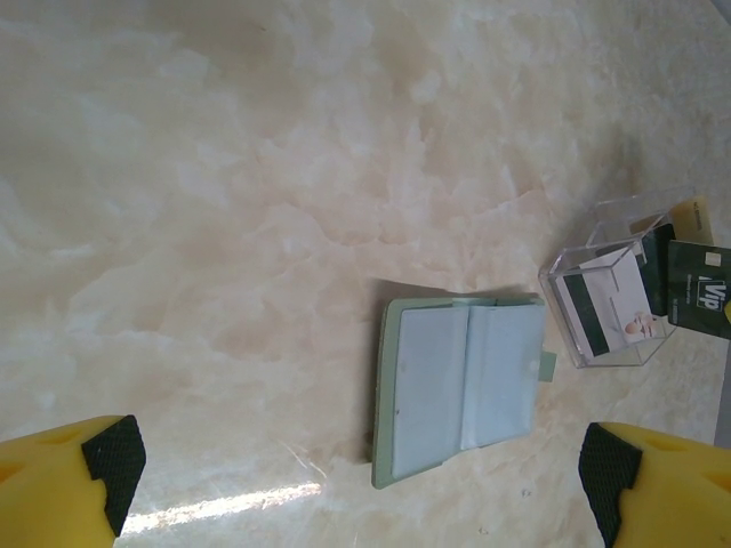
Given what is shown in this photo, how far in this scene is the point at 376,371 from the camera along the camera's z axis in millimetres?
252

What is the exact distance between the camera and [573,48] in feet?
1.10

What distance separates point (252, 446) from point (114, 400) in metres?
0.07

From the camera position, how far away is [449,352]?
27.2cm

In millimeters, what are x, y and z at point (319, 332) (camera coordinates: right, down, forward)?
(-20, 28, 230)

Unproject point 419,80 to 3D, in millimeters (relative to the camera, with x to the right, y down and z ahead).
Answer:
(35, -111, 252)

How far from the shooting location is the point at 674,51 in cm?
42.9

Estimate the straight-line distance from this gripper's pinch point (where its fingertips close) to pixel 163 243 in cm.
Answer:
12.9

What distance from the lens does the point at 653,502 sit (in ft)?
0.24

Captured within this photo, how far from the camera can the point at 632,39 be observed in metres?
0.38

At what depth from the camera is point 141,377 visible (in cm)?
18.3

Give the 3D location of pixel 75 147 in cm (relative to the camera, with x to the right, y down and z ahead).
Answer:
(-10.3, -4.8, 16.3)

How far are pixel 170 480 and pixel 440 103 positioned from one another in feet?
0.79

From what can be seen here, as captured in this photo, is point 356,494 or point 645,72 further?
point 645,72

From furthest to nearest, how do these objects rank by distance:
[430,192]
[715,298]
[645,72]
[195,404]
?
[645,72] → [715,298] → [430,192] → [195,404]

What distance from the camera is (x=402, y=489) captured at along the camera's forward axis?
27.4cm

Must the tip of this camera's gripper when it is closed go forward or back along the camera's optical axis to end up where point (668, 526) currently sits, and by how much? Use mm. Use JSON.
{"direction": "back", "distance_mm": 25}

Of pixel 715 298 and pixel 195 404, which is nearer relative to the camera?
pixel 195 404

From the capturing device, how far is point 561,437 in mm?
374

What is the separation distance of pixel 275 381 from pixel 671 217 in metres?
0.31

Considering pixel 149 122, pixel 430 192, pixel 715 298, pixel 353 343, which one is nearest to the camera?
pixel 149 122

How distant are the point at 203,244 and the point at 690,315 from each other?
1.130 ft

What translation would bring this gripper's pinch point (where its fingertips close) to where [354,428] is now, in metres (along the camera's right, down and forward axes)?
(-0.003, 0.049, 0.154)

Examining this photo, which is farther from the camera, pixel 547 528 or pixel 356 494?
pixel 547 528

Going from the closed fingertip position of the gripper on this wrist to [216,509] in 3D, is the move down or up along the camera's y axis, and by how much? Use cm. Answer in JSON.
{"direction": "down", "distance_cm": 7.3}

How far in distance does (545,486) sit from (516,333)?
0.503 ft

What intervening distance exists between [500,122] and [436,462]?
22.1 cm
